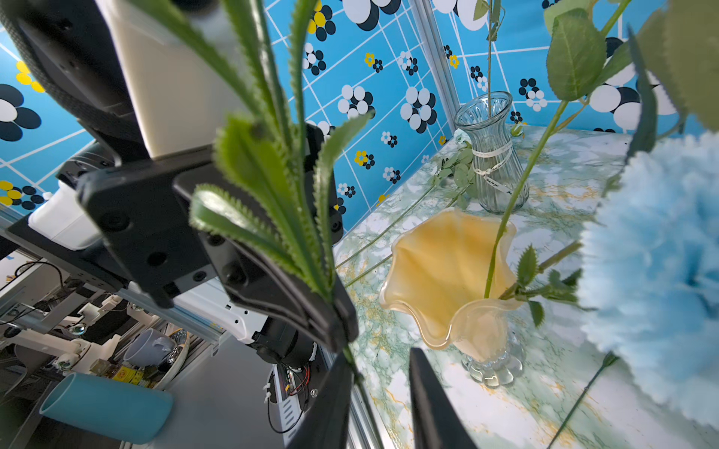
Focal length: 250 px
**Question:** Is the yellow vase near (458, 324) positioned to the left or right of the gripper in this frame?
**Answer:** Right.

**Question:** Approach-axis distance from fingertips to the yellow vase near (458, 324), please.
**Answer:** 90 millimetres more.

